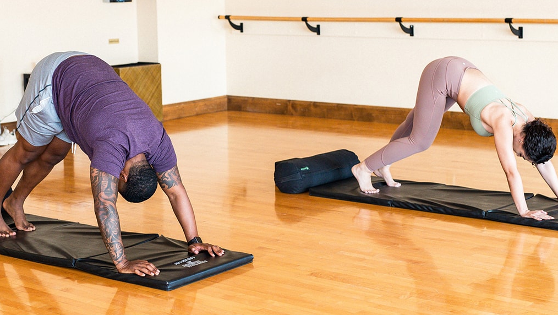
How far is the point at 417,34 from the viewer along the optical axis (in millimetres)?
6596

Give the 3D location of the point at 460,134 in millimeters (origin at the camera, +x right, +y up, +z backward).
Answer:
(1470, 185, -6341)

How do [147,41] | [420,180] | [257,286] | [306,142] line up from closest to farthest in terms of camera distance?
[257,286], [420,180], [306,142], [147,41]

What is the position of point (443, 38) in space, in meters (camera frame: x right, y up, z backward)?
(1.36, 0.98, -6.48)

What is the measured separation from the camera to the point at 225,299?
109 inches

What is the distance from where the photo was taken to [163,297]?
2783mm

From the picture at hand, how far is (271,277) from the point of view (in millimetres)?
2998

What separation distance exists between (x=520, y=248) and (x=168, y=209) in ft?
5.84

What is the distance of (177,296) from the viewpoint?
279 centimetres

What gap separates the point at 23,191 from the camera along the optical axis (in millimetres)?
3539

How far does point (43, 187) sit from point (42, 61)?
1516mm

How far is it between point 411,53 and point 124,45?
2.55 meters

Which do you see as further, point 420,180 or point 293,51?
point 293,51

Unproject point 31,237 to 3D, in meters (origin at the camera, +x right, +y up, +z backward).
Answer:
(-1.09, -0.35, -3.44)

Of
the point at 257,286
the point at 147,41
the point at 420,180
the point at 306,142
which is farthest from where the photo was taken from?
the point at 147,41

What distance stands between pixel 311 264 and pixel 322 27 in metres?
4.30

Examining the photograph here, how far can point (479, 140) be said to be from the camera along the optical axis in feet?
20.0

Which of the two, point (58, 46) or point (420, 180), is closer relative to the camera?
point (420, 180)

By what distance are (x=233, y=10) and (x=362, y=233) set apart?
4.52 metres

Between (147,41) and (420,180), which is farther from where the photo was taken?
(147,41)

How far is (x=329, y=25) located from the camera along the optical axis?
23.3ft

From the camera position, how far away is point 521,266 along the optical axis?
10.2 ft

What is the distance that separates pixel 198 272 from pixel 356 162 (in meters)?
1.94
